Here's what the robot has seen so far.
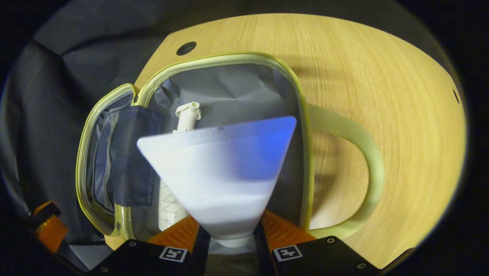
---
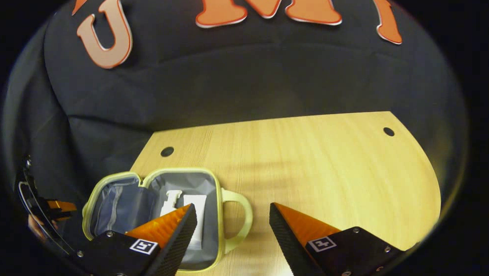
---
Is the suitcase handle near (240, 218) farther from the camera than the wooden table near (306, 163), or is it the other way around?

the wooden table

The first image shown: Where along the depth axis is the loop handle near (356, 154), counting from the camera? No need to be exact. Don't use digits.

sixteen centimetres

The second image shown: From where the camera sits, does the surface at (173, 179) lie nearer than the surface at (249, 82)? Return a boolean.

true

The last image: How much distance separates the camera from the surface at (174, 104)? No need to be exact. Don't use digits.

forty-eight centimetres

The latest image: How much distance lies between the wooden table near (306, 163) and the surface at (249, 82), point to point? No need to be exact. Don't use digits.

thirty centimetres

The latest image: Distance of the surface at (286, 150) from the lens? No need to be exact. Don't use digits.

forty-six centimetres

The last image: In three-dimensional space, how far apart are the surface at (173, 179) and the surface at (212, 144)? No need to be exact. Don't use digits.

nineteen centimetres

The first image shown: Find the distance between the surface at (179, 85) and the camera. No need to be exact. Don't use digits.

twenty centimetres

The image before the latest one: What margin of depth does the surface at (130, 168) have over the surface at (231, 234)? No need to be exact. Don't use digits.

five centimetres

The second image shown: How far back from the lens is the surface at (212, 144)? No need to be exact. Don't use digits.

fifty-one centimetres

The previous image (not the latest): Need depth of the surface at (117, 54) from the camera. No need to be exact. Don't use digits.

thirty-two centimetres

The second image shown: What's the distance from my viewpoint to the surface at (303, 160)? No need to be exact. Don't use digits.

forty-two centimetres

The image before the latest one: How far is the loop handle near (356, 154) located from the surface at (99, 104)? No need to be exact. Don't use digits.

forty-six centimetres

